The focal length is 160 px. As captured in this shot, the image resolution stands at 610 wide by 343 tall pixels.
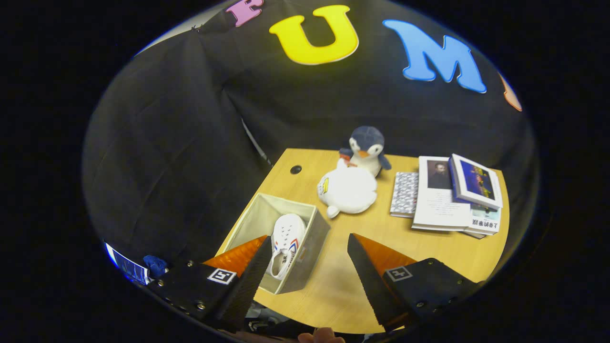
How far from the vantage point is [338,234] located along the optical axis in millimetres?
438

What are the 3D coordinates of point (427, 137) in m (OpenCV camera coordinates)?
(0.430, -0.168, 0.438)

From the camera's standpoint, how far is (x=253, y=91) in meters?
0.65

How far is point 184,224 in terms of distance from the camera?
685 mm

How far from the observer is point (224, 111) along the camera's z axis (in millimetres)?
784

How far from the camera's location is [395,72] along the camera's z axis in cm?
31.7

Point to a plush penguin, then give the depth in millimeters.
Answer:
(366,148), 403 millimeters

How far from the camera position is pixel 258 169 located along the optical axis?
3.633ft

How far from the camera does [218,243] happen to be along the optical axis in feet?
2.94

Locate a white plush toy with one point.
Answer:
[348,189]

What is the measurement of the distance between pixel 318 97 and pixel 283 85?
0.562 ft

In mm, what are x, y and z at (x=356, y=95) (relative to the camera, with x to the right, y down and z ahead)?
(164, -335, 466)

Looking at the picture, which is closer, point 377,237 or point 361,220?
point 377,237

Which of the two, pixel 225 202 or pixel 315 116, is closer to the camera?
pixel 315 116

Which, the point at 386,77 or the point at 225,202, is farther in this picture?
the point at 225,202

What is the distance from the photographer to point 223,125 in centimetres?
81.3

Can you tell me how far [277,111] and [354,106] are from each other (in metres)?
0.39

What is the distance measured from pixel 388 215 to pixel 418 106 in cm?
42.3

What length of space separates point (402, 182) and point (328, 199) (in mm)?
254
